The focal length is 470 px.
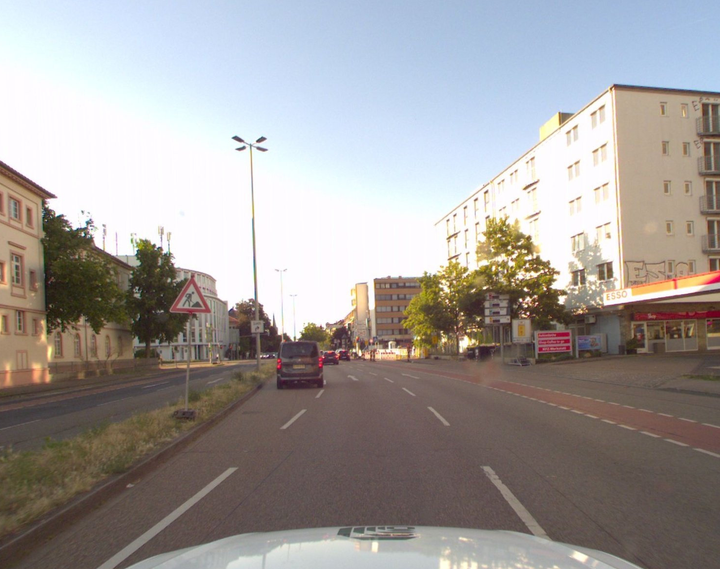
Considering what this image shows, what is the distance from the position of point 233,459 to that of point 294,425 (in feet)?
9.58

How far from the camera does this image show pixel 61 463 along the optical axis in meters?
5.48

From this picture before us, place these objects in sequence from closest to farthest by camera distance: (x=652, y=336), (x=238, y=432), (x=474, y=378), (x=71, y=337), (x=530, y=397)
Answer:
(x=238, y=432)
(x=530, y=397)
(x=474, y=378)
(x=652, y=336)
(x=71, y=337)

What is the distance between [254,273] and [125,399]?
46.3ft

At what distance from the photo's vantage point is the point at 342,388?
698 inches

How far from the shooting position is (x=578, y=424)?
846 centimetres

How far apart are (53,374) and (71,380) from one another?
1648 mm

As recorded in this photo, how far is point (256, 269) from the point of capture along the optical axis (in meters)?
29.9

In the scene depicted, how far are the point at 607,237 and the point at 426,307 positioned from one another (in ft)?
63.2

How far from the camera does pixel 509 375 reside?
2294 cm

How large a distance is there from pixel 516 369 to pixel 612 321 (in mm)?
10844

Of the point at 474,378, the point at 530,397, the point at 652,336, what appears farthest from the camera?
the point at 652,336

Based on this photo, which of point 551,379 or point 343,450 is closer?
point 343,450

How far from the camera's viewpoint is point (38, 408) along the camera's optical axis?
1589 cm

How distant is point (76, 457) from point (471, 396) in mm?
10538

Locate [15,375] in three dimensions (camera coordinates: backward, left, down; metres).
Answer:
(-28.46, 20.65, 5.44)

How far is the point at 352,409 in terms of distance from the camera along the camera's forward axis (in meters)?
11.4

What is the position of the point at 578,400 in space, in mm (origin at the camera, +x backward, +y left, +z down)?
(-12167, -5840, 3050)

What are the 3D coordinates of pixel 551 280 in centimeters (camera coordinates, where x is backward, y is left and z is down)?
(-3350, -1363, -20)

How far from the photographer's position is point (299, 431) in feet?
28.1

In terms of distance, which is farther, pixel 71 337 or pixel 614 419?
pixel 71 337

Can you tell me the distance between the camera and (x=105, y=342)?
52.2 m

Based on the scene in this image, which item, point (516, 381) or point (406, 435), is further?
point (516, 381)
